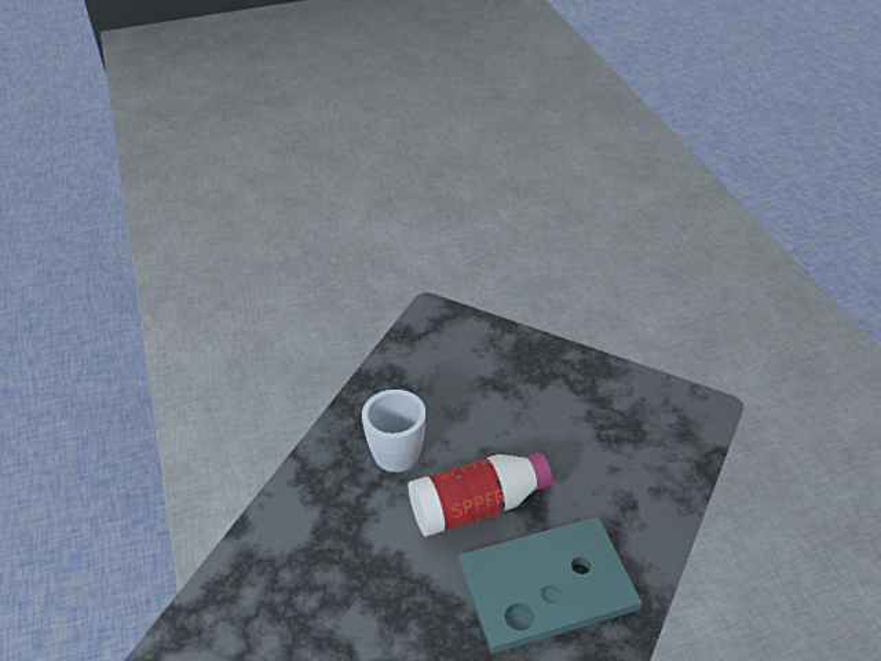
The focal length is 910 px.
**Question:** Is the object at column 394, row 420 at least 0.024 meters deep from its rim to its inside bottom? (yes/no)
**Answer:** Yes.

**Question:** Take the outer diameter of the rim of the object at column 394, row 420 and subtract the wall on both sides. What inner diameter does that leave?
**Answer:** 0.044 meters.

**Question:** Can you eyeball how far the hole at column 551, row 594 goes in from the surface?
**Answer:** 0.004 meters.

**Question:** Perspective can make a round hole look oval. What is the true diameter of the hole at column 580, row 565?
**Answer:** 0.015 meters.

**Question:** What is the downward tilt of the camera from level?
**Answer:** 44°.

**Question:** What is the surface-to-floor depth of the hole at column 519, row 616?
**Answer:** 0.008 meters.

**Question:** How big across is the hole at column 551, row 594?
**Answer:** 0.015 meters.

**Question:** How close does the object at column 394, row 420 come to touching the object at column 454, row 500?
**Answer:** 0.030 meters.

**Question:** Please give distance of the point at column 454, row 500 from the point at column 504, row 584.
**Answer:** 0.075 meters.

